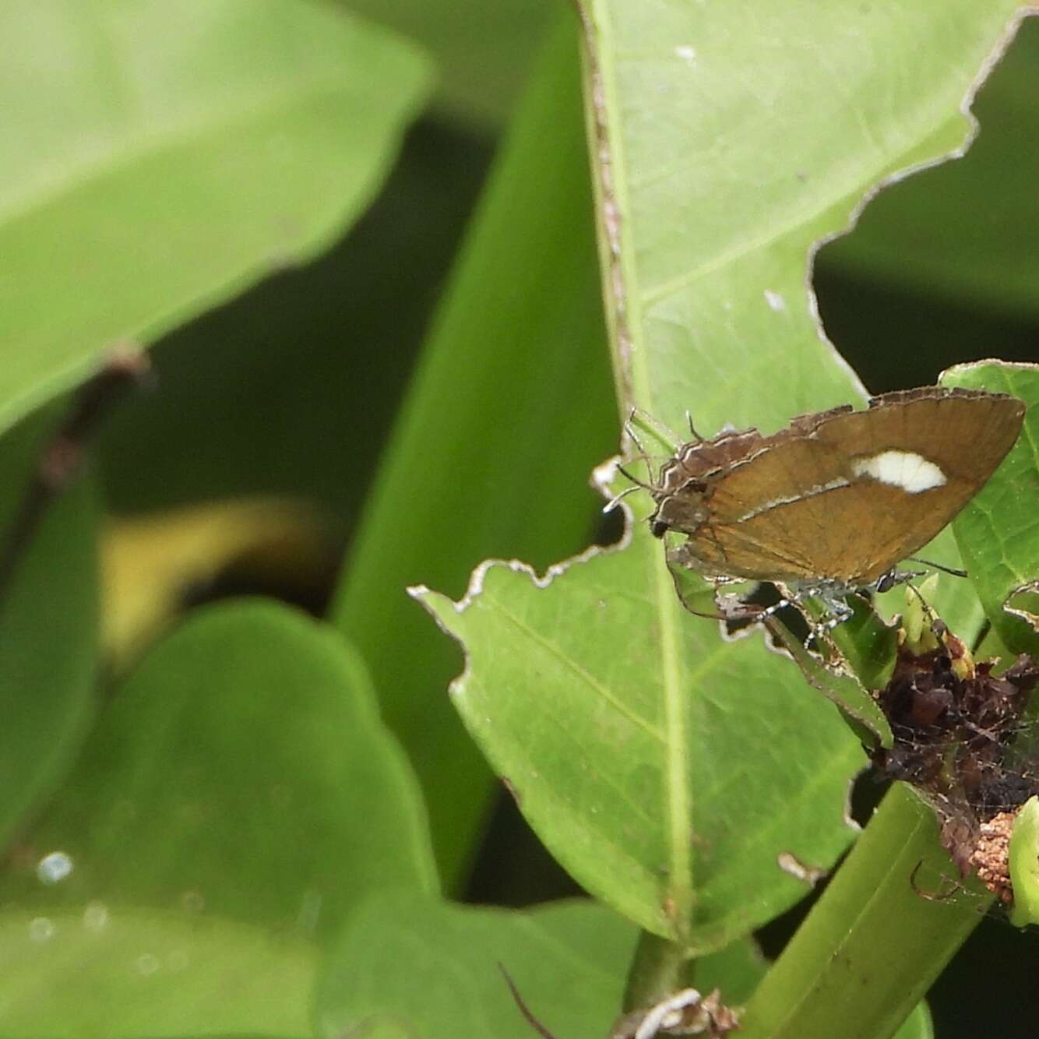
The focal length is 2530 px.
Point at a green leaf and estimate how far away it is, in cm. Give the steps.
Pixel: (649, 741)
Endpoints: (474, 579), (806, 889)
Span in pixels = sqrt((806 - 474)^2 + (889 - 579)^2) = 454 px
Real span: about 2.5 cm
Depth = focal length * real span / span in pixels = 2530 * 2.5 / 454 = 13.9 cm
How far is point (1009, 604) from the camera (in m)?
0.118
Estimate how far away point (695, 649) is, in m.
0.148
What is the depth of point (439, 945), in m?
0.157
